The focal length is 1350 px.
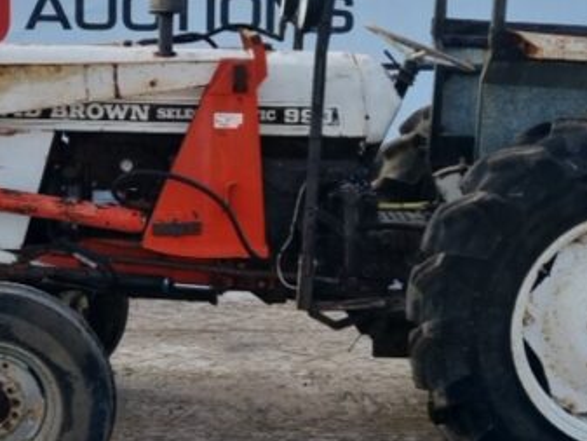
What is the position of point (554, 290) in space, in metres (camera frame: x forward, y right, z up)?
(4.60, 0.87, -0.23)

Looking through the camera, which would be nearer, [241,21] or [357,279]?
[357,279]

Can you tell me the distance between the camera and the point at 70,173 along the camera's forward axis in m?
4.96

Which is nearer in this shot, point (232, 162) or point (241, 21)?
point (232, 162)

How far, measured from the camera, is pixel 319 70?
4.60 m

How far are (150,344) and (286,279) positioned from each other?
1.91 metres

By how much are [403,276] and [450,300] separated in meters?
0.69

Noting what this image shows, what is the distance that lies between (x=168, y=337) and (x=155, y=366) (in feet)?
1.99

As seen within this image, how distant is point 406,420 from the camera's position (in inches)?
222

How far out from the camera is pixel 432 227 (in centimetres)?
442

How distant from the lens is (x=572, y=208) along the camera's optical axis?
441cm

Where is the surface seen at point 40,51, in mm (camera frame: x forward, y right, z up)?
(4823, -910, 609)

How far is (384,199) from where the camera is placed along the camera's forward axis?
5676mm

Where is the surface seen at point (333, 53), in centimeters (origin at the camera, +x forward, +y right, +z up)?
(506, 15, 62)

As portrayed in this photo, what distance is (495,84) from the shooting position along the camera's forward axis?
4.91m

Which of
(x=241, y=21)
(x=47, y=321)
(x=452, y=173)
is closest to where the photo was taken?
(x=47, y=321)

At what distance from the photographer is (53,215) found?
4.79 m

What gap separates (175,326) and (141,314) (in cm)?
32

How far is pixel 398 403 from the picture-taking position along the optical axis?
5886mm

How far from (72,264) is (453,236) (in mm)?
1464

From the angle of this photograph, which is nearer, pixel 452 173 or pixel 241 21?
pixel 452 173

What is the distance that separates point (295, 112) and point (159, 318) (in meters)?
2.71

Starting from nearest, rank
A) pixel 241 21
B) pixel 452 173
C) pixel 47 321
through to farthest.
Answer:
1. pixel 47 321
2. pixel 452 173
3. pixel 241 21
